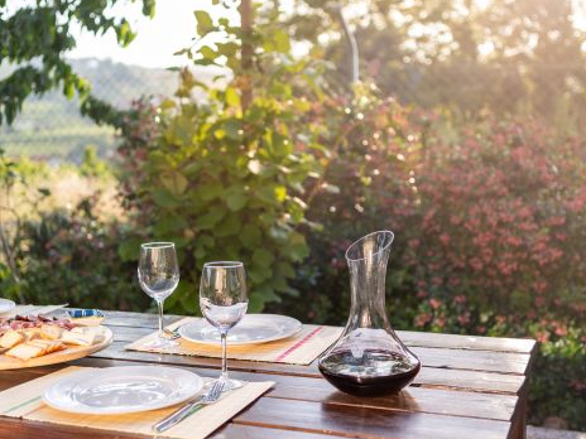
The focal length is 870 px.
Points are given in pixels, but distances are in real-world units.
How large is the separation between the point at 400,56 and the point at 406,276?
737 centimetres

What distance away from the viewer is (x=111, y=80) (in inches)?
190

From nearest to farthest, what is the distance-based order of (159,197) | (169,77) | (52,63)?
(159,197), (52,63), (169,77)

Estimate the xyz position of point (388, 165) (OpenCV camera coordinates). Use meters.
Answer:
(0.37, -0.21, 3.42)

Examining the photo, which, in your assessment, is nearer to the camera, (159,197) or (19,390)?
(19,390)

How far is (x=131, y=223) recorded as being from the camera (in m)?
3.75

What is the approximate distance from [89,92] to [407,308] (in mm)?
1656

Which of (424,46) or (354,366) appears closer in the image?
(354,366)

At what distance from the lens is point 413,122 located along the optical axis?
3.80 m

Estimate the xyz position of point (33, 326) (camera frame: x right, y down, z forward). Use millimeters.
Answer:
(-481, 198, 1609)

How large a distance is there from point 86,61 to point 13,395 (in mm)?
3341

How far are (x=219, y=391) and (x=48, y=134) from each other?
4.30 m

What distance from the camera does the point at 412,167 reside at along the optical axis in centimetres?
338

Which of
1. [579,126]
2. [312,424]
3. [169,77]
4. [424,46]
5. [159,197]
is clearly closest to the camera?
[312,424]

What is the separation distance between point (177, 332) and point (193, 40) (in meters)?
1.45

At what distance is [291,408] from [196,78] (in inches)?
78.6

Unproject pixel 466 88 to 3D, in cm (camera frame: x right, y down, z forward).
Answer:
(170, -128, 857)

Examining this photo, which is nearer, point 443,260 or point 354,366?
point 354,366

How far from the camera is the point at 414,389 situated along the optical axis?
142cm

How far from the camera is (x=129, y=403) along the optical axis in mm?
1321

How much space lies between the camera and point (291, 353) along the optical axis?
1637mm

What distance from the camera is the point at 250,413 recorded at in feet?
4.28

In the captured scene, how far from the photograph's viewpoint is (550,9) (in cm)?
915
